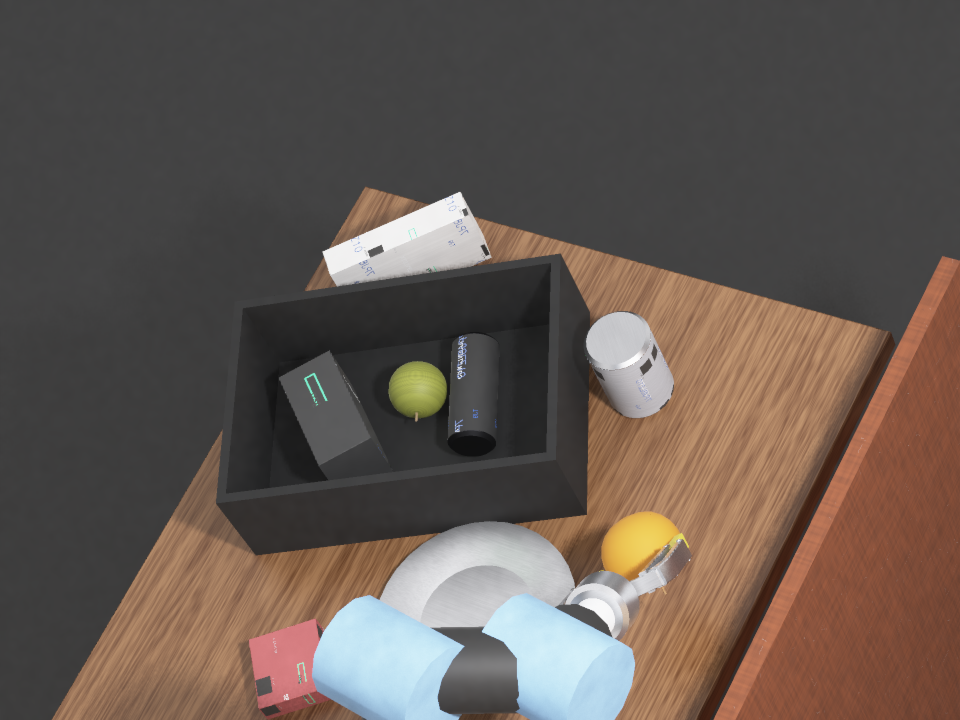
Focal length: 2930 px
Measured from the camera, the closer of the box located at x=411, y=245 and point x=346, y=173 is the box located at x=411, y=245.
Measured from the camera, the closer of point x=648, y=255 and point x=441, y=523 is point x=441, y=523.
Measured from the camera, the closer of the can located at x=629, y=364 and point x=208, y=445 is the can located at x=629, y=364.
Measured from the camera, the closer of point x=642, y=60 and point x=527, y=616 is point x=527, y=616.
The photo places point x=758, y=94 at a depth of 4.19 meters.
Measured point to point, the can located at x=629, y=364 and point x=208, y=445 are 1.20 meters apart.
Measured in 3D, the distance from point x=346, y=173 to the box located at x=411, y=245 is 1.06 meters.
